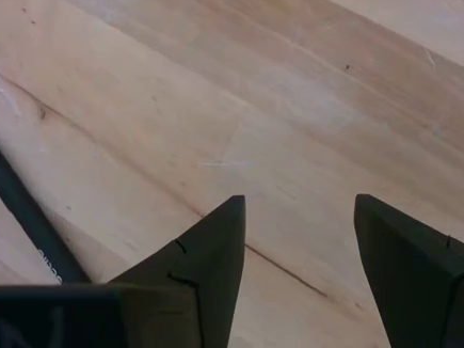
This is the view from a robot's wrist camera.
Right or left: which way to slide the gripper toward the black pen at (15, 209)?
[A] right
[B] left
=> [B]
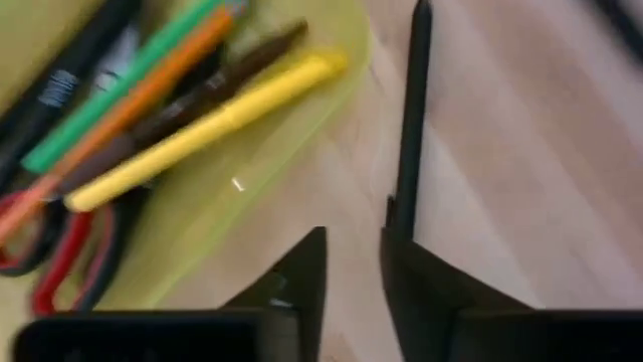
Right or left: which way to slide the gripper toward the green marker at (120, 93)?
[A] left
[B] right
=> [A]
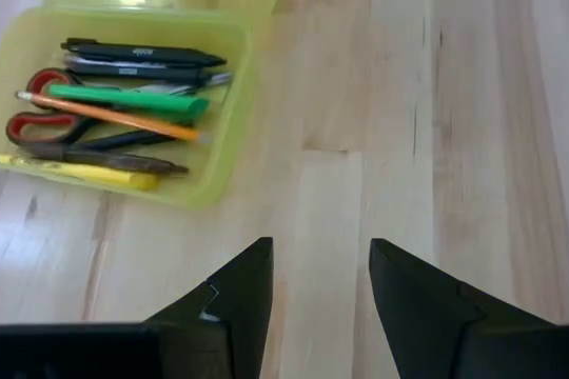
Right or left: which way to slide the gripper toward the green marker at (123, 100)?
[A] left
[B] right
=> [A]
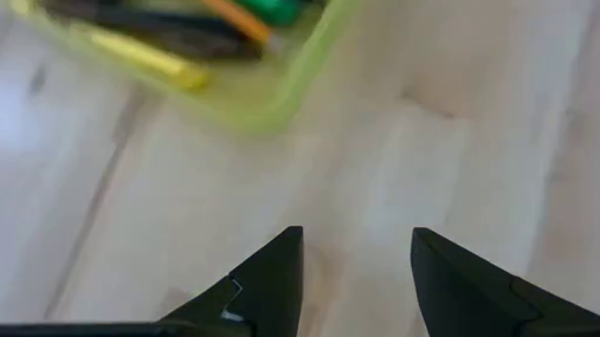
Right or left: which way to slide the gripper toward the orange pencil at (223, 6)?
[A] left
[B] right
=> [A]
